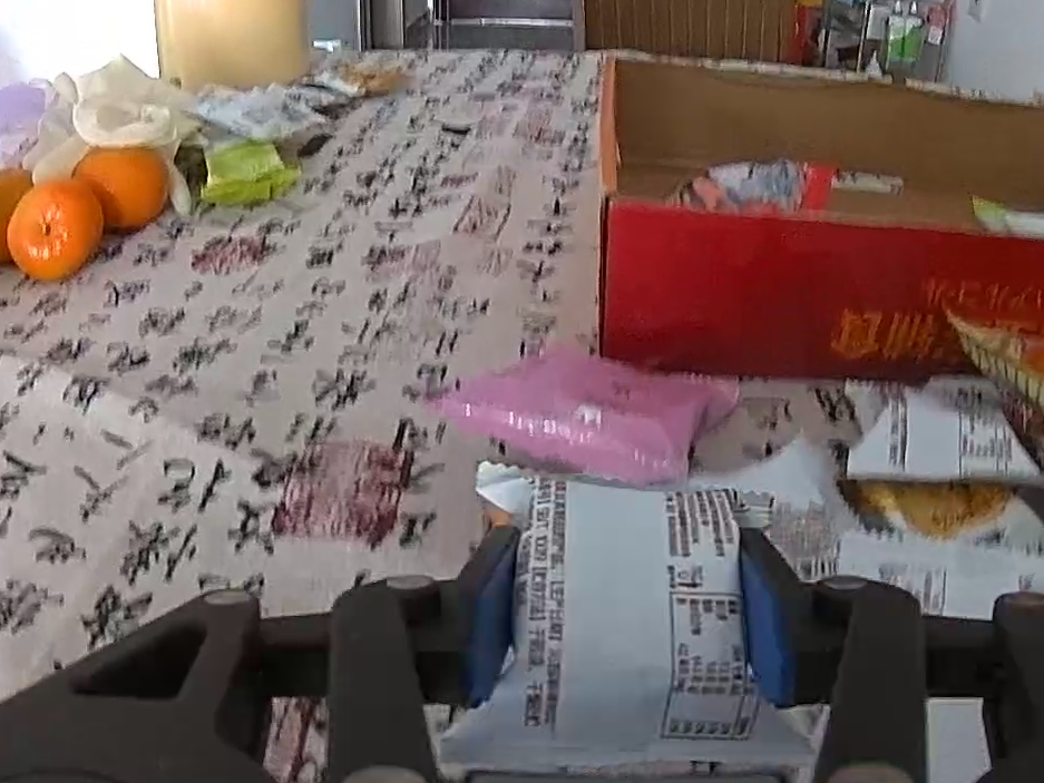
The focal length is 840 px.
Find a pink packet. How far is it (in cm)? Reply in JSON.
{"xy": [583, 411], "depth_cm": 23.2}
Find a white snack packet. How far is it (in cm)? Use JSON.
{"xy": [626, 598], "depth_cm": 12.3}
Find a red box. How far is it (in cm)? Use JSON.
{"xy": [856, 291], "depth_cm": 29.3}
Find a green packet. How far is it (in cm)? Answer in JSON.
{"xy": [243, 170], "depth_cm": 42.9}
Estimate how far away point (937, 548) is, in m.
0.20
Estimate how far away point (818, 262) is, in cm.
28.6
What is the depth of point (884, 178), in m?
0.51
